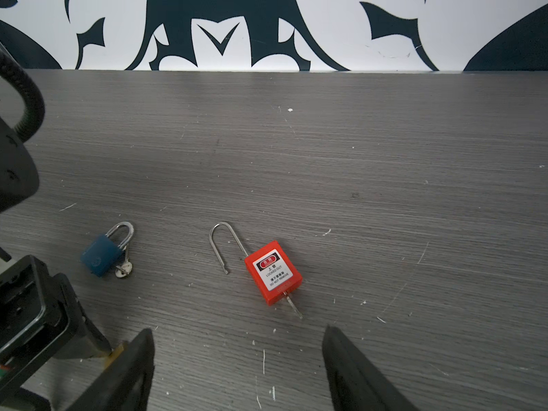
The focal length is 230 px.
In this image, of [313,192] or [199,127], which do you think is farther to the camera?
[199,127]

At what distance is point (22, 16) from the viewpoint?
17.45 inches

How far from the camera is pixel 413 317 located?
0.740ft

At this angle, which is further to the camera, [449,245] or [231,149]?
[231,149]

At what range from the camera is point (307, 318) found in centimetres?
22.1

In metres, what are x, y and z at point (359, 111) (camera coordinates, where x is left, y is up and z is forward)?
(-0.130, 0.137, 0.384)

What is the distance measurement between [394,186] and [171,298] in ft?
0.940

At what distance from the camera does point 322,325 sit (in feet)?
0.713

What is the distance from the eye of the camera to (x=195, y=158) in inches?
13.07

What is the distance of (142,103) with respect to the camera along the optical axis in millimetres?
409

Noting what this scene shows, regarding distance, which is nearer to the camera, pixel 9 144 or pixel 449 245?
pixel 9 144

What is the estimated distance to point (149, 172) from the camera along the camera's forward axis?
31.6 centimetres

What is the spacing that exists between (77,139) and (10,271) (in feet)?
1.021

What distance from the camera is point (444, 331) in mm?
221

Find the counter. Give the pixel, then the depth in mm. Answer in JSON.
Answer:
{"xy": [353, 160], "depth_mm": 330}

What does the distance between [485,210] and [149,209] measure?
0.392 meters

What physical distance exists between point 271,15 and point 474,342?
506 mm

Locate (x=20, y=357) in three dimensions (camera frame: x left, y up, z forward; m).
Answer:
(0.144, -0.081, 0.110)

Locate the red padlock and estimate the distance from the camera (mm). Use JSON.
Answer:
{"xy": [273, 272], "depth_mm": 220}
